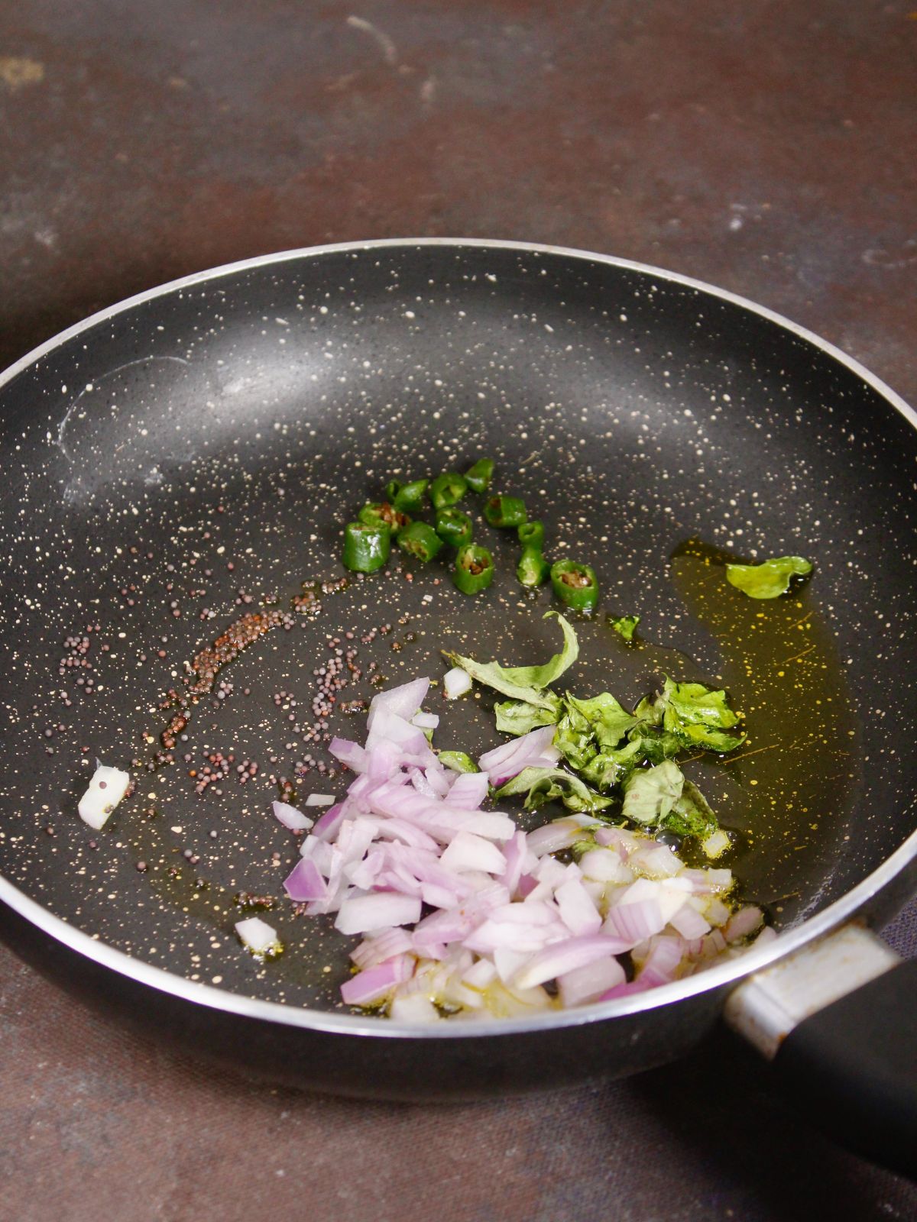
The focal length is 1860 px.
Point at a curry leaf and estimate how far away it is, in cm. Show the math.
Location: (525, 675)
Opposite edges: (474, 678), (576, 659)
Span in the image = sqrt((576 - 474)^2 + (678 - 659)^2) = 104 px
Physical span: about 2.5 cm
Depth = focal length * physical span / span in the image = 1860 * 2.5 / 104 = 44.7 cm
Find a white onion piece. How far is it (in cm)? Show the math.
Location: (565, 959)
Opposite edges: (513, 981), (617, 940)
Span in the image = sqrt((617 - 513)^2 + (981 - 940)^2) = 112 px
Physical span: about 2.3 cm
Depth = focal length * physical span / span in the image = 1860 * 2.3 / 112 = 38.2 cm
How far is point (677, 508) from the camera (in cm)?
49.8
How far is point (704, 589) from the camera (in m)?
0.476
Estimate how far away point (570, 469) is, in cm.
50.8
